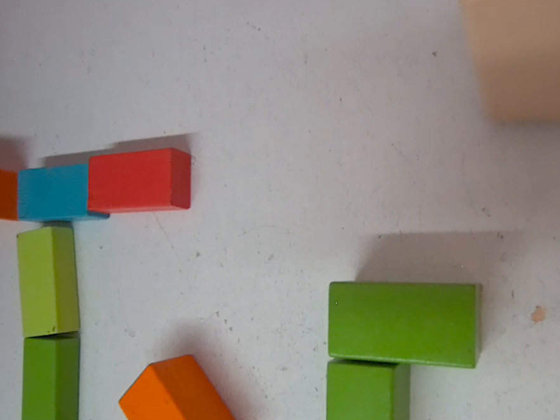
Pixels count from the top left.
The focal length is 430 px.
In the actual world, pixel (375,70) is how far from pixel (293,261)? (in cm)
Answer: approx. 9.7 cm
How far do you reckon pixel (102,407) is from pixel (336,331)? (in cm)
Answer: approx. 17.7 cm
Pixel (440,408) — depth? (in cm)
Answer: approx. 17.3 cm
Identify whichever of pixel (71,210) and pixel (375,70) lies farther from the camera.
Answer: pixel (71,210)
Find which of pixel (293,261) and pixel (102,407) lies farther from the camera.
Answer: pixel (102,407)
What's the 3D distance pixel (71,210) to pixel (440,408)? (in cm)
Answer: approx. 23.2 cm
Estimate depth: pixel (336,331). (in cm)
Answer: approx. 17.2 cm
